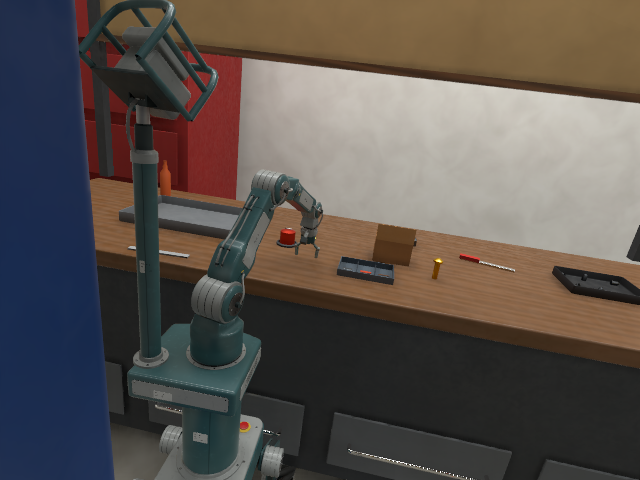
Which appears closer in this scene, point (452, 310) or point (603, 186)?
point (452, 310)

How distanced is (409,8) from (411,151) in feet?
8.731

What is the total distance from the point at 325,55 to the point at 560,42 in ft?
3.848

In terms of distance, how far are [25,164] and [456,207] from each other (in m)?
4.838

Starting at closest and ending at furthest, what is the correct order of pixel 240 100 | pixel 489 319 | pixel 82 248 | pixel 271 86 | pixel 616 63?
pixel 82 248
pixel 489 319
pixel 616 63
pixel 240 100
pixel 271 86

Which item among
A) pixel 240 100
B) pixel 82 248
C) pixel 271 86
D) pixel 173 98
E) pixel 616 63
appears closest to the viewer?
pixel 82 248

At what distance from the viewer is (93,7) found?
220.8 cm

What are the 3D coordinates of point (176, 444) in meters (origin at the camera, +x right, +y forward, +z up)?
(-0.462, 1.249, -0.658)

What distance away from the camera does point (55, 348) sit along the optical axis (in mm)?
238

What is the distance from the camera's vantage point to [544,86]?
6.393ft

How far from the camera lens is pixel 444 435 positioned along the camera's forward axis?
149.8 centimetres

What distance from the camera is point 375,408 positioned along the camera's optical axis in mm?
1512

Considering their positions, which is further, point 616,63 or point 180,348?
point 616,63

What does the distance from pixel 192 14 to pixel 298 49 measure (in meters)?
0.629

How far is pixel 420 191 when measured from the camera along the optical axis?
15.379 ft

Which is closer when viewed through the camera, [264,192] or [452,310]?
[264,192]

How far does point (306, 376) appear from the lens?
1.519m

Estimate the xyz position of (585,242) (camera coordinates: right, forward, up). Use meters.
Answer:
(3.115, 4.553, -0.029)

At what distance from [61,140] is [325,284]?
123.6 centimetres

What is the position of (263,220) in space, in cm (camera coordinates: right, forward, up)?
(-16.4, 112.4, 5.6)

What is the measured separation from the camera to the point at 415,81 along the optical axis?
170.00 inches

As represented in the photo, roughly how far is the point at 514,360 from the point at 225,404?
98.6cm

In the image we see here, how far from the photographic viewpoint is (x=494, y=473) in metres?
1.494
